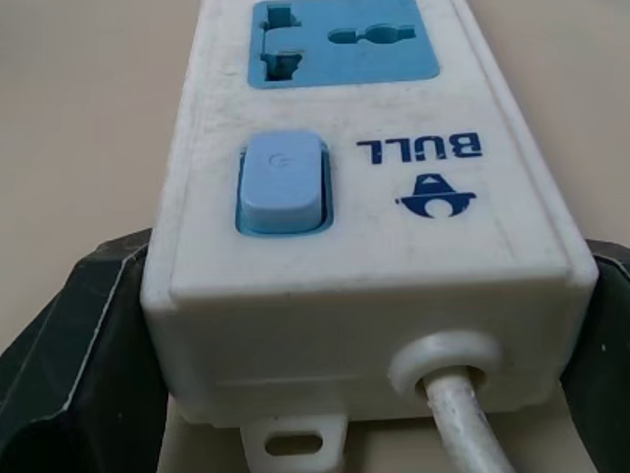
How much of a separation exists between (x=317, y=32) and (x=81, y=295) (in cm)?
6.4

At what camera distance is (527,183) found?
8.0 centimetres

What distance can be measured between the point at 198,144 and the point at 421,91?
35 mm

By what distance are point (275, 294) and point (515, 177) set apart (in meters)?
0.04

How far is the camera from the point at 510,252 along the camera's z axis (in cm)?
7.4

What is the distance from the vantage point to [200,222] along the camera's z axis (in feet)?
0.26

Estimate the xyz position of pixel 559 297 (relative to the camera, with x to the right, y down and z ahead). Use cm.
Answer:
(2.8, 0.7, 7.3)

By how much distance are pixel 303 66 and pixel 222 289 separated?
0.05 metres

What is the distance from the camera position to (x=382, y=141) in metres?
0.09

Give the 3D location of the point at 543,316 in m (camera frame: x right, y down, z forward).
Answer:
(0.027, 0.009, 0.075)

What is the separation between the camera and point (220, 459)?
0.10 m

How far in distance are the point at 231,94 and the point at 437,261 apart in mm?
44

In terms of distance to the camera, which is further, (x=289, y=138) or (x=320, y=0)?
(x=320, y=0)

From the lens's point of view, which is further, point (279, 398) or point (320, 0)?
point (320, 0)

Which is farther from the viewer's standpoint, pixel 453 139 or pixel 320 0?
pixel 320 0

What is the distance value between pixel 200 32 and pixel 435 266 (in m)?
0.07

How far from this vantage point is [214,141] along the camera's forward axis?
8.9 centimetres

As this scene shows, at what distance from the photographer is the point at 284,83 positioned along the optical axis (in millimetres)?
98

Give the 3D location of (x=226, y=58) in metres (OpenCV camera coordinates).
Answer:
(-0.015, -0.031, 0.105)

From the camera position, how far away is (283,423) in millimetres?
88

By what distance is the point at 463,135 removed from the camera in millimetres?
87
